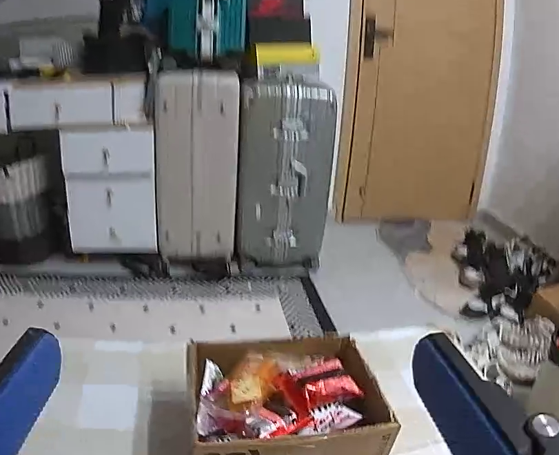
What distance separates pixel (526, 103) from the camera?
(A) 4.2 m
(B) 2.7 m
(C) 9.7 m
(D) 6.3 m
B
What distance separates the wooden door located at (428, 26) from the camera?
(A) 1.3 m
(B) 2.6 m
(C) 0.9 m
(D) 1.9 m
B
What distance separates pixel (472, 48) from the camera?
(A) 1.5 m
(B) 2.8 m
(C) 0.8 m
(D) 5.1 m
B
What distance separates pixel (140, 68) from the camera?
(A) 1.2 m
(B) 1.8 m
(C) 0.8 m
B
